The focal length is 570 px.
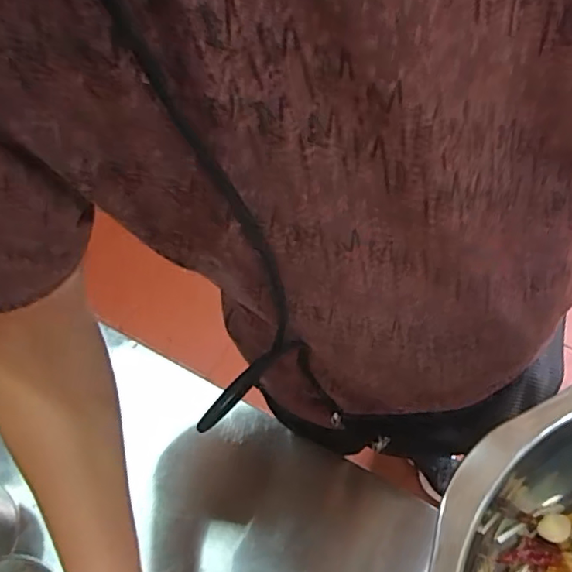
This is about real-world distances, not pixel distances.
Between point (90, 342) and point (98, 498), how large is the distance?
0.401ft

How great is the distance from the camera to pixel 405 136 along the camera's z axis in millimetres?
245

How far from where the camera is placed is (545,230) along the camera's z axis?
1.151ft

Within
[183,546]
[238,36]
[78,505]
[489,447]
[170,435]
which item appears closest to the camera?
[238,36]

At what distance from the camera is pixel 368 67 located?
22.3 cm

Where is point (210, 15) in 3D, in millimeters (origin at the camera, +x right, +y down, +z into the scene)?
(-23, -86, 207)

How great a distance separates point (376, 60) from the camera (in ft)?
0.719

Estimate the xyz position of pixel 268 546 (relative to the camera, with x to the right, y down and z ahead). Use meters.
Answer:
(-0.021, 0.314, 0.642)

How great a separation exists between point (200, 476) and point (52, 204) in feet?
1.575

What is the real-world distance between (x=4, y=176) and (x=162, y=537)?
51.6cm

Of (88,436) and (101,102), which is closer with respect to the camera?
(101,102)

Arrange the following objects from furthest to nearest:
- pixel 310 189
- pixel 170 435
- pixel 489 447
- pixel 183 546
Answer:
pixel 170 435 > pixel 183 546 > pixel 489 447 > pixel 310 189

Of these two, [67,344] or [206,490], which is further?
[206,490]

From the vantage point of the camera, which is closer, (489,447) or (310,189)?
(310,189)

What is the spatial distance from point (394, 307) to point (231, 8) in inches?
7.69

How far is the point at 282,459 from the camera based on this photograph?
2.247ft

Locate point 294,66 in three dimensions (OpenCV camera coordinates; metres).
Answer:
(0.005, -0.080, 0.230)

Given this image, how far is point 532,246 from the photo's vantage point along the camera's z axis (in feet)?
1.154

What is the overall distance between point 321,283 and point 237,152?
9.6 centimetres

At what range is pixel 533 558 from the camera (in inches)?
14.42

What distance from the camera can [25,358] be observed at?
41.9 cm

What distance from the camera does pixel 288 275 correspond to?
0.316m

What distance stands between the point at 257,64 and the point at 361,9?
0.043 metres
